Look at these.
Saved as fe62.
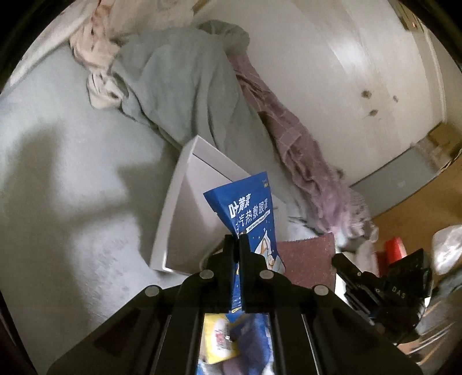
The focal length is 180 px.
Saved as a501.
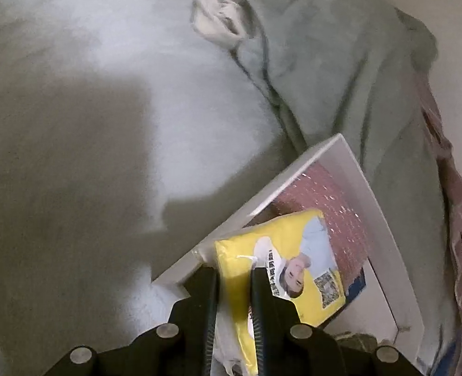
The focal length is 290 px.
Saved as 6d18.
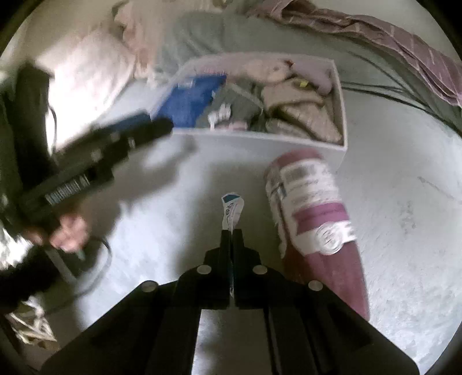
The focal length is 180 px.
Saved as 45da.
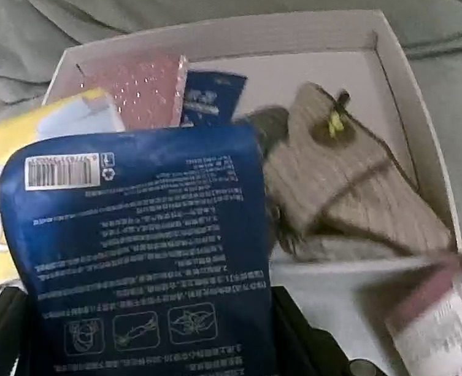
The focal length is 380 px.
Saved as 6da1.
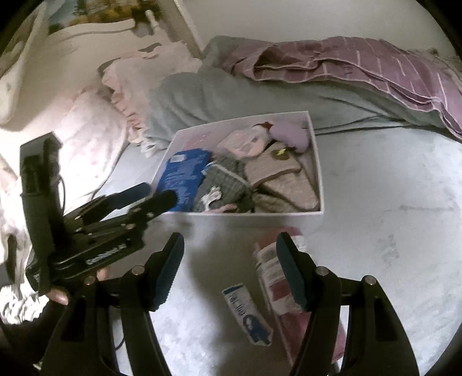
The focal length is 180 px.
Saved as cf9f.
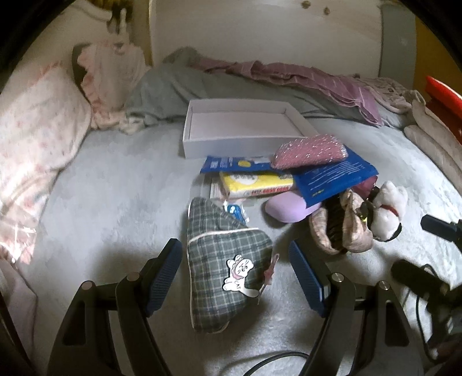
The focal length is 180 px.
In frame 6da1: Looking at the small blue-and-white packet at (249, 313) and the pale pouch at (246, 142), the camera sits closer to the small blue-and-white packet.
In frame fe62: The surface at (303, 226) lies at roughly 590 millimeters from the camera.
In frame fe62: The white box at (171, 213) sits 182 millimeters from the camera.
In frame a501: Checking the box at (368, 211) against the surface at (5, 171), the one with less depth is the surface at (5, 171).
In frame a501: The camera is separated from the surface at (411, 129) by 265 millimeters.
